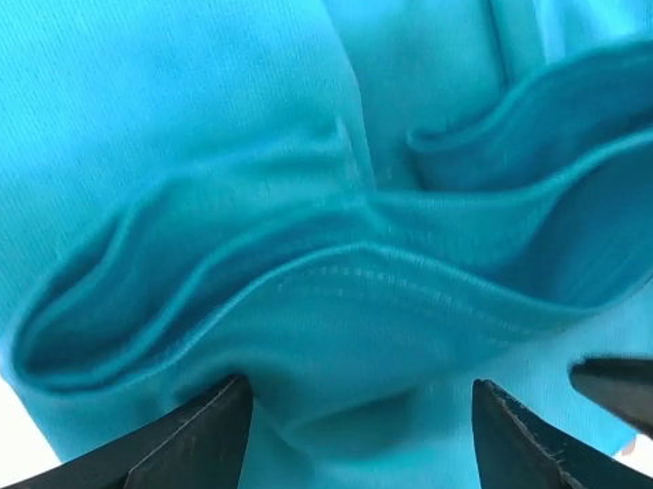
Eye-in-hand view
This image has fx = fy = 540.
Query: With a tolerance of 0.9 inches, is the gripper pointed at the teal cloth located at [367, 191]?
Result: No.
Query: Tell me the distance from the viewpoint to the teal cloth located at [367, 191]. (in inches) Roughly is fine.
Result: About 6 inches from the camera.
